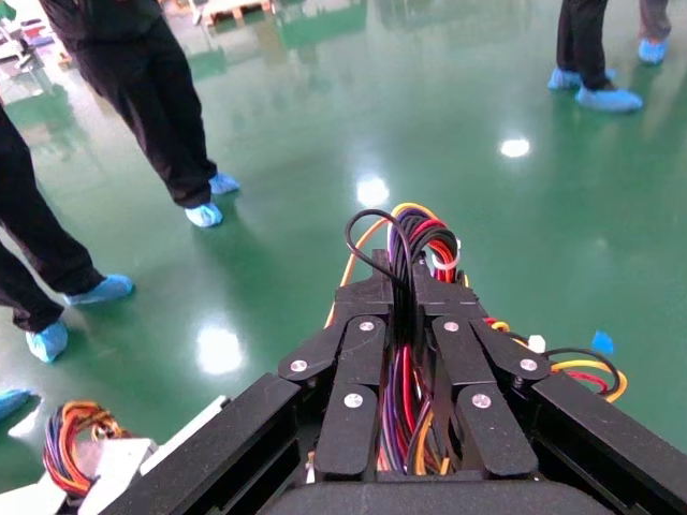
depth from camera for point (98, 382)
In m, please. -> 1.62
Guess how far point (98, 122) is from the lens. In m, please. -> 3.74
Pick the nearer of point (75, 487) and point (573, 54). -> point (75, 487)
4 m: is point (107, 275) farther than that from the camera? True or false? -> false
Estimate how far point (107, 275) lies from point (98, 382) in the physical scene. In m, please. -> 0.63
What distance is point (191, 147) from the camera at? In m, please. -> 2.10
